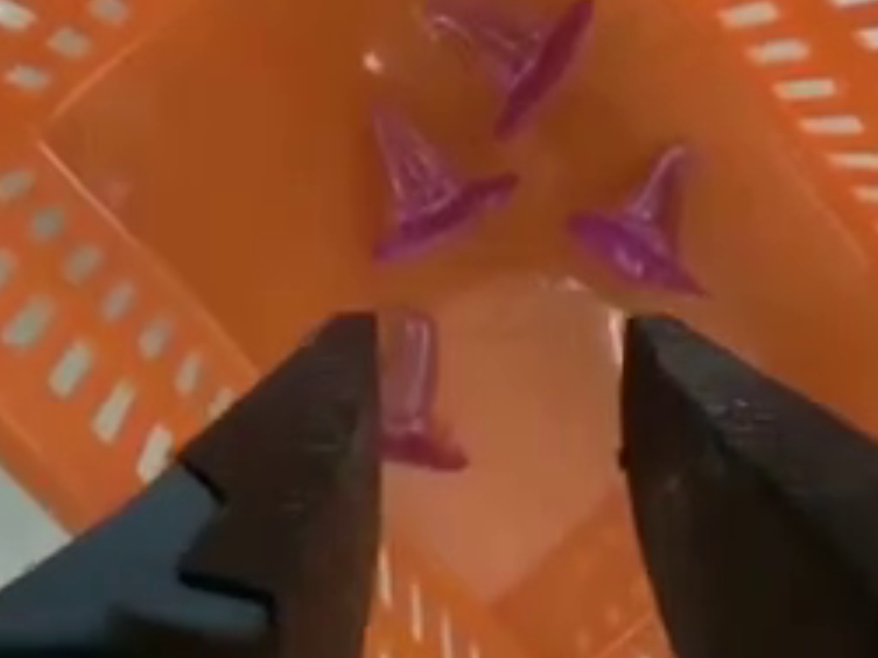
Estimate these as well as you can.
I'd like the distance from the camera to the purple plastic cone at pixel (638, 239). 7.0 inches
